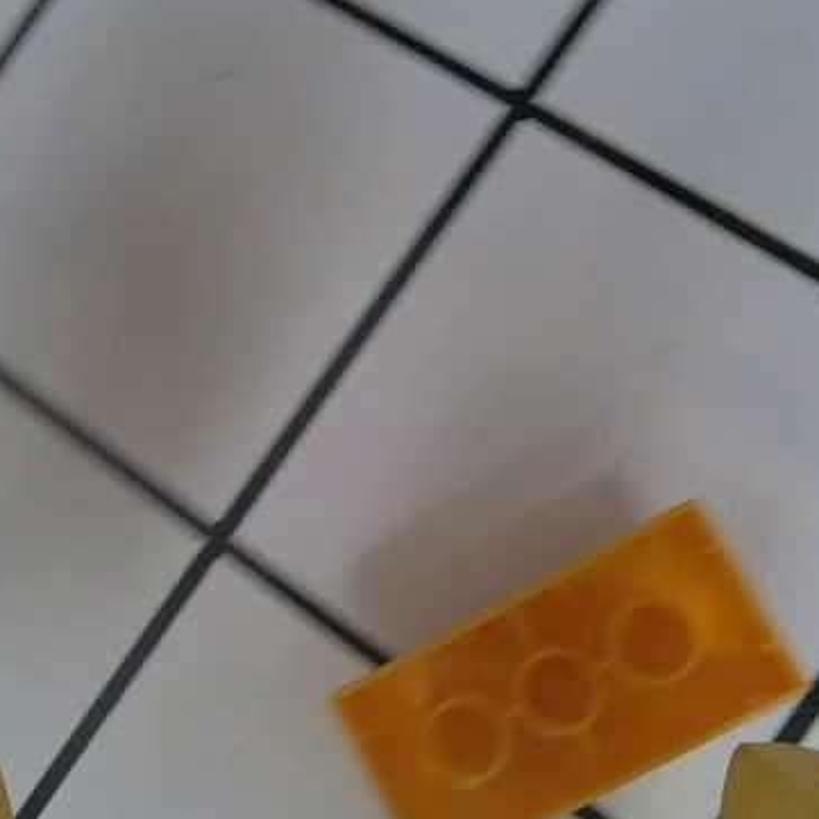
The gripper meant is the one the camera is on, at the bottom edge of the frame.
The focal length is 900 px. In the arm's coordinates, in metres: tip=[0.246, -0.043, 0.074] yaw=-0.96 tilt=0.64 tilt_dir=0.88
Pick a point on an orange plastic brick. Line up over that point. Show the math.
Orange plastic brick: pixel (570, 693)
Where the gripper would land: (417, 740)
Gap right in the image ~ 0.023 m
Gap up in the image ~ 0.007 m
Image right, in the arm's axes = (cos(yaw), sin(yaw)) = (cos(-0.96), sin(-0.96)) = (0.574, -0.819)
Image up, in the arm's axes = (-sin(yaw), cos(yaw)) = (0.819, 0.574)
Move = gap right * image right + gap up * image up = 0.023 * (0.574, -0.819) + 0.007 * (0.819, 0.574) = (0.019, -0.015) m
Goal = tip + move = (0.246, -0.043) + (0.019, -0.015) = (0.265, -0.058) m
Length of the move = sqrt(0.019**2 + (-0.015)**2) = 0.024 m
Lined up to begin with (within 0.02 m)? 0.024 >= 0.02, so no
